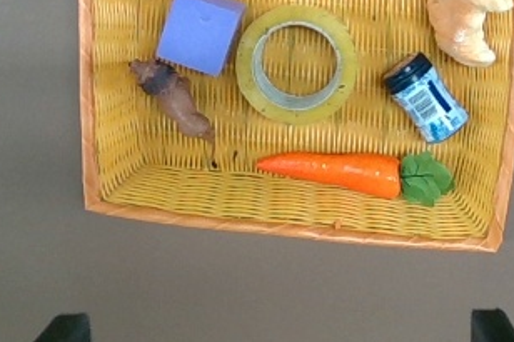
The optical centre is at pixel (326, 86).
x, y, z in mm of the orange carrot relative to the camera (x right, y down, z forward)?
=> (45, 85, 620)
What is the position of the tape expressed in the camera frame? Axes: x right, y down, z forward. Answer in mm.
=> (-27, 22, 613)
